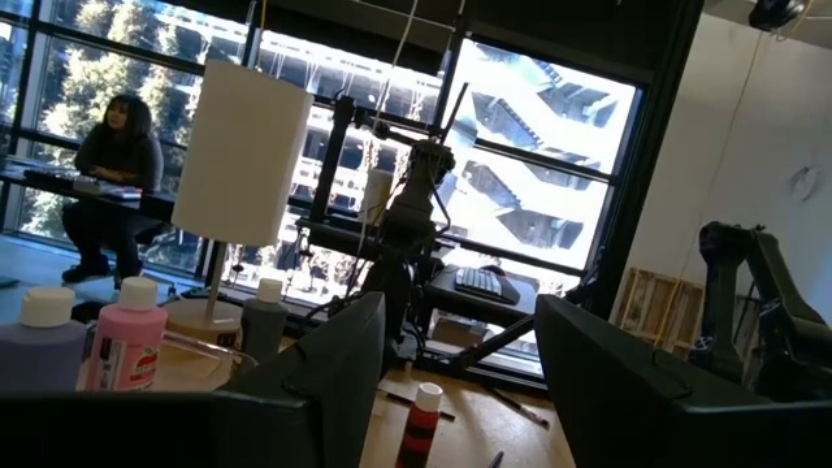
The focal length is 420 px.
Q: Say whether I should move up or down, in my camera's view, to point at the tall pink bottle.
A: down
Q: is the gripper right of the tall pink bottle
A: yes
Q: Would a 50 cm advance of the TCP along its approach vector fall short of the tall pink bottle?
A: no
